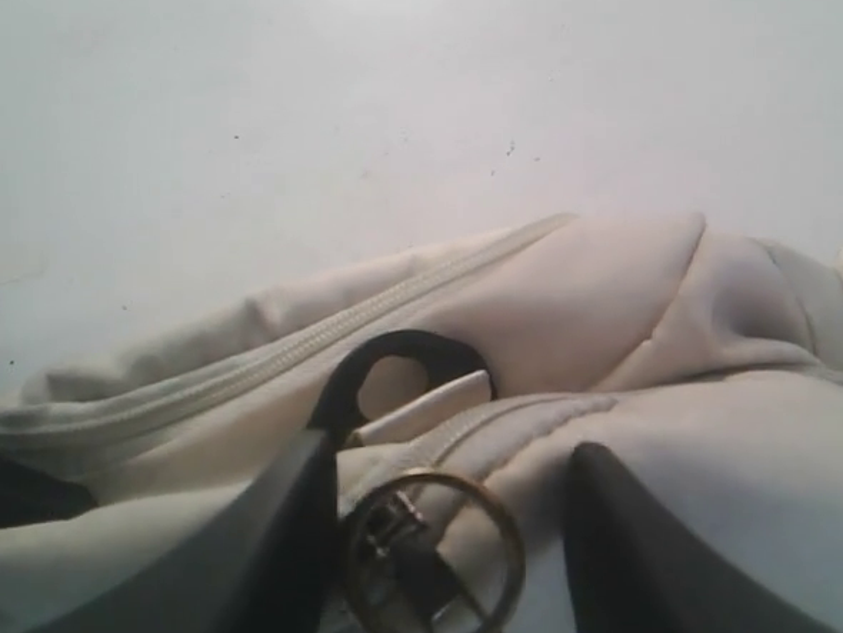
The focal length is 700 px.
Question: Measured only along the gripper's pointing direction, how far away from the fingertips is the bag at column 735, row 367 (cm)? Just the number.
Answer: 3.3

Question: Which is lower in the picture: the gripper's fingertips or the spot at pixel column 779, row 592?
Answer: the spot at pixel column 779, row 592

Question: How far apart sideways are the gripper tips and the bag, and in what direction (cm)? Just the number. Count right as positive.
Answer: +6.0

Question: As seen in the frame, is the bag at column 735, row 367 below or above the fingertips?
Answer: above

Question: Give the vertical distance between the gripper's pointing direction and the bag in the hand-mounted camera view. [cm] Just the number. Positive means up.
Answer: +0.7

